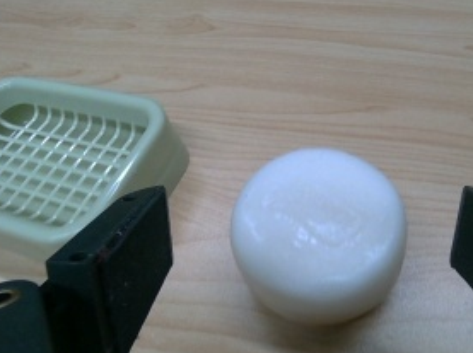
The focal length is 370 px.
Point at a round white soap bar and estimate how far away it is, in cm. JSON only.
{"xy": [318, 236], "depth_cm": 12.5}
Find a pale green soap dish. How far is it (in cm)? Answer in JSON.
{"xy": [48, 164], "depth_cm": 19.2}
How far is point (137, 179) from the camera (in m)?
0.16
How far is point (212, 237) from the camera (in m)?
0.17
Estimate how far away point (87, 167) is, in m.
0.19
